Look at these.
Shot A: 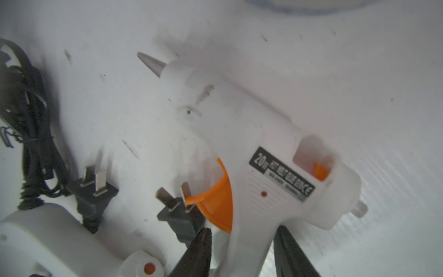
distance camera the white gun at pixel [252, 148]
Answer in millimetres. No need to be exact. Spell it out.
sixty-seven millimetres
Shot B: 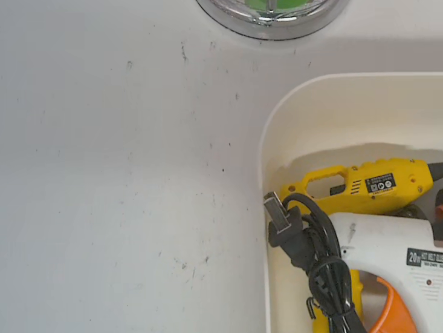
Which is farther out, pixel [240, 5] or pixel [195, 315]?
pixel [240, 5]
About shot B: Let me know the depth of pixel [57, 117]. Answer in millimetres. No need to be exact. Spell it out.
three hundred thirty-four millimetres
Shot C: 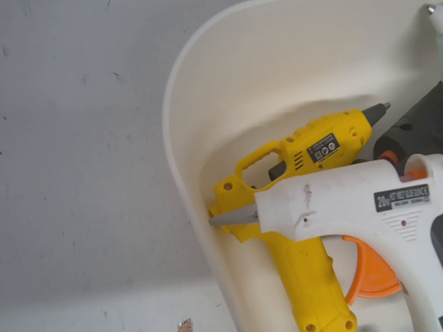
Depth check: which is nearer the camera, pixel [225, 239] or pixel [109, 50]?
pixel [225, 239]
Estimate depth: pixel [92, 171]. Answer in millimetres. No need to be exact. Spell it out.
one hundred seventy-three millimetres
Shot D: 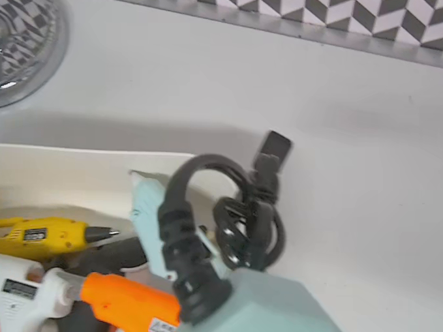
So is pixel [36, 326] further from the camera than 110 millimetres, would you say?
yes
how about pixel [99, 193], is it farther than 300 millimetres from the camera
yes
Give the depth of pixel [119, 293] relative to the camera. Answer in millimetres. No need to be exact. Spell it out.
two hundred sixty-nine millimetres
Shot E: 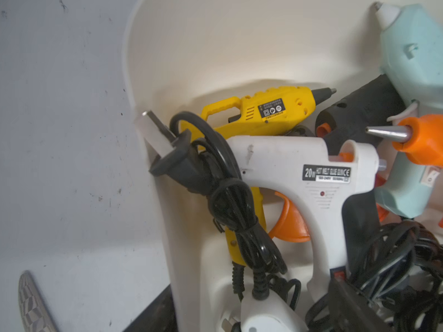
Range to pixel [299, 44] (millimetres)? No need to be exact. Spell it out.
one hundred twenty-two millimetres
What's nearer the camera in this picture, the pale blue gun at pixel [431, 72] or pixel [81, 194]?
the pale blue gun at pixel [431, 72]
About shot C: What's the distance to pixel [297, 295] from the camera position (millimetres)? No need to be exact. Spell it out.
one hundred thirty millimetres
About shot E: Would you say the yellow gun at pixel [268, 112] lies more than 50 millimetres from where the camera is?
yes
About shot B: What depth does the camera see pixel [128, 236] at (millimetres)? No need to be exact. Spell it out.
three hundred five millimetres
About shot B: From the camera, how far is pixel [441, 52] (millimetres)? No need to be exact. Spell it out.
three hundred twenty-four millimetres
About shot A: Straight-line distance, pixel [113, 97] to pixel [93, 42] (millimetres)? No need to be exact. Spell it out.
thirty-three millimetres
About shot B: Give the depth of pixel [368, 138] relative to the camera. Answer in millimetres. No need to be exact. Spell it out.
two hundred ninety-six millimetres
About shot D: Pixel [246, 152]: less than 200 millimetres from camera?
no
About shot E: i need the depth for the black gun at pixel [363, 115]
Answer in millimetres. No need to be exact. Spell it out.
one hundred nine millimetres
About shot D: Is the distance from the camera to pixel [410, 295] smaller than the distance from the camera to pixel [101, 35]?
yes
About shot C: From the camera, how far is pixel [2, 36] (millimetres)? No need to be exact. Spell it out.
one hundred eighty-nine millimetres
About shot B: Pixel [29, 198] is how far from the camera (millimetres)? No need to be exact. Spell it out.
three hundred twenty-one millimetres
